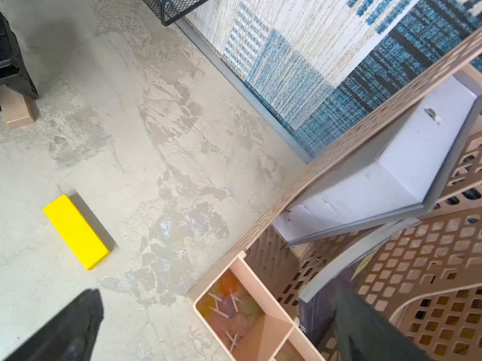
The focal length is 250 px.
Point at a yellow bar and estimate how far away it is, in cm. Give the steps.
Position in the image: (74, 229)
Endpoints: (53, 201), (99, 262)
Span in pixels = sqrt((99 - 53)**2 + (262 - 201)**2) = 76 px
Physical span ~ 9.2 cm
Depth = focal length * physical span / span in pixels = 250 * 9.2 / 76 = 30.3 cm
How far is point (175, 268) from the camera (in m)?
0.33
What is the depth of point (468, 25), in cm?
23.3
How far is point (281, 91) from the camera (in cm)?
43.6
